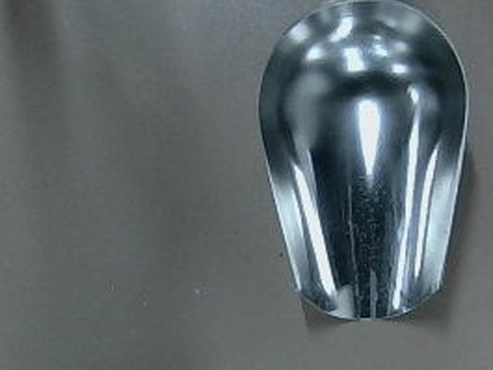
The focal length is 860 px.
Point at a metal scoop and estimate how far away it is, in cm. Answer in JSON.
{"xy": [363, 103], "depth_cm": 39.8}
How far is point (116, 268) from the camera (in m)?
0.44
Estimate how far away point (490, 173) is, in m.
0.43
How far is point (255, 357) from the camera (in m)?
0.43
